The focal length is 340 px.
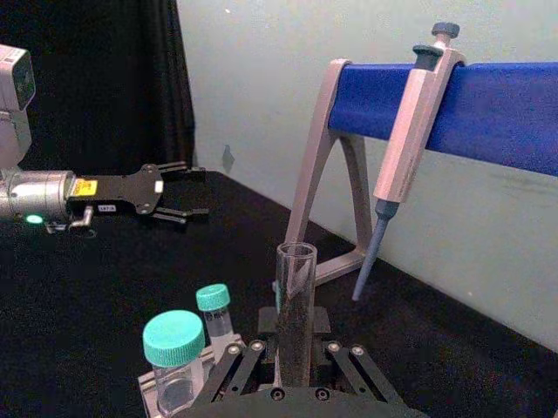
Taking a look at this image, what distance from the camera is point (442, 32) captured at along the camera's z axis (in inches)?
9.67

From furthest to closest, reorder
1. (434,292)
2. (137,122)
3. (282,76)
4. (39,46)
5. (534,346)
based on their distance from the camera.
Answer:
(137,122) > (39,46) > (282,76) > (434,292) > (534,346)

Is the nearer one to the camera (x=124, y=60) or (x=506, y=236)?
(x=506, y=236)

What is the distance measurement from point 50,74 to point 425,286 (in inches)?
35.42

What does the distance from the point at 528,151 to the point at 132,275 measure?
451 mm

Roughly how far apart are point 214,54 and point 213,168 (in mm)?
295

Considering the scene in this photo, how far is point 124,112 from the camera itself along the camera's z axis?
0.907 meters

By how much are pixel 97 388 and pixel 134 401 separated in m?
0.039

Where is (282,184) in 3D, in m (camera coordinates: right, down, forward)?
(0.010, -0.050, 0.690)

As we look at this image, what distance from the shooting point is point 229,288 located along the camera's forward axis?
0.440 metres

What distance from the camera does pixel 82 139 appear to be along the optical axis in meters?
0.869

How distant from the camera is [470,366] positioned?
0.323 metres

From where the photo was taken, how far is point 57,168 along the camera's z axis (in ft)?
2.804

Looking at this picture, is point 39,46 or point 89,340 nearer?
point 89,340

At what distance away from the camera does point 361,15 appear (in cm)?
44.3

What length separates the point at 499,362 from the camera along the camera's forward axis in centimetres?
32.7

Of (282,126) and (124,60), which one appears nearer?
(282,126)

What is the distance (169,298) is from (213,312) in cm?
21.8

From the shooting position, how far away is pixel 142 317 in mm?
386

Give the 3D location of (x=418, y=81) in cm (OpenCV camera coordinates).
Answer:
(10.3, -9.3, 24.8)

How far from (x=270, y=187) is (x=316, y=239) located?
20.6 cm

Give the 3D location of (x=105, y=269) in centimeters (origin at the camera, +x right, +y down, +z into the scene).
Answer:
(-23.9, 8.4, 47.7)

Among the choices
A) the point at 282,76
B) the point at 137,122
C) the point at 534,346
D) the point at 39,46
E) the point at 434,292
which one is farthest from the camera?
the point at 137,122
